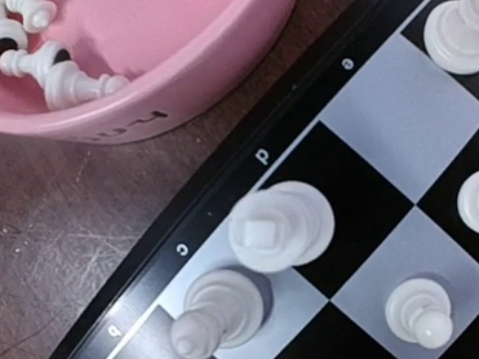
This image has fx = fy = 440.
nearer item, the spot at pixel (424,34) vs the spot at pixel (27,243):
spot at pixel (424,34)
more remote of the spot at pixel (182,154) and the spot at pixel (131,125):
spot at pixel (182,154)
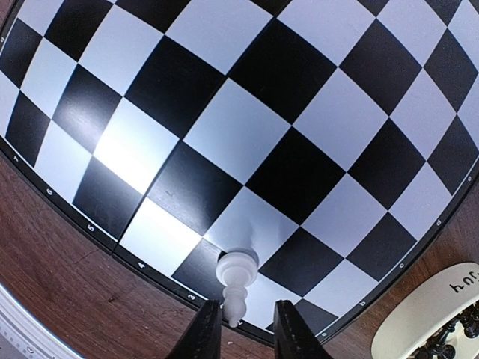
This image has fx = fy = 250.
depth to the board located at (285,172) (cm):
10.5
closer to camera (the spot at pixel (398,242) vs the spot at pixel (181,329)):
spot at pixel (398,242)
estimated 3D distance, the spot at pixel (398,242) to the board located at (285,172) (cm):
7.5
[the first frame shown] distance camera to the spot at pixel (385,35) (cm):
10.5
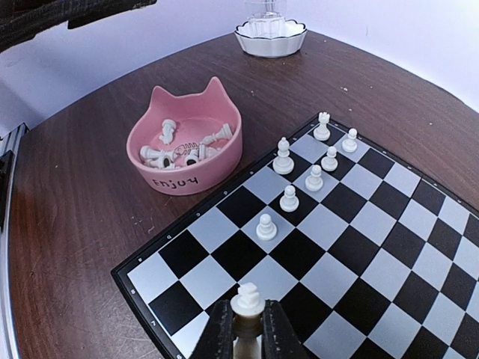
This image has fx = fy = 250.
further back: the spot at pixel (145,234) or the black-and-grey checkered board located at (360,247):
spot at pixel (145,234)
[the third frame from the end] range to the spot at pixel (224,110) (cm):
12.9
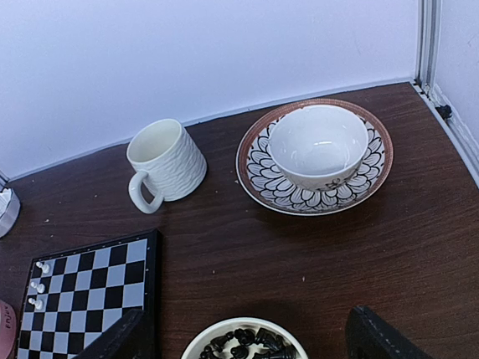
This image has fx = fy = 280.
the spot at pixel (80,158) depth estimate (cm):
60.3
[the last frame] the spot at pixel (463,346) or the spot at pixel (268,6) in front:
spot at pixel (463,346)
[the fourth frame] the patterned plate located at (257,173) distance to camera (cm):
38.2
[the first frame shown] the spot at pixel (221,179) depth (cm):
11.1
